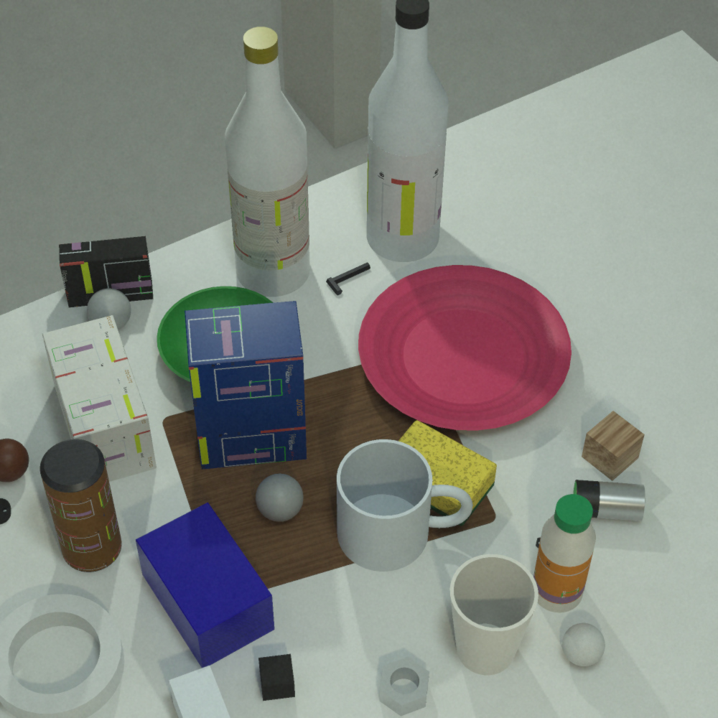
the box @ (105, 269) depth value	5.0 ft
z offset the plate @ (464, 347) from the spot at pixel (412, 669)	0.8 ft
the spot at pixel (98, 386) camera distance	4.6 ft
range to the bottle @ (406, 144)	4.8 ft
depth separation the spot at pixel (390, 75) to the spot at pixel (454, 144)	0.9 ft
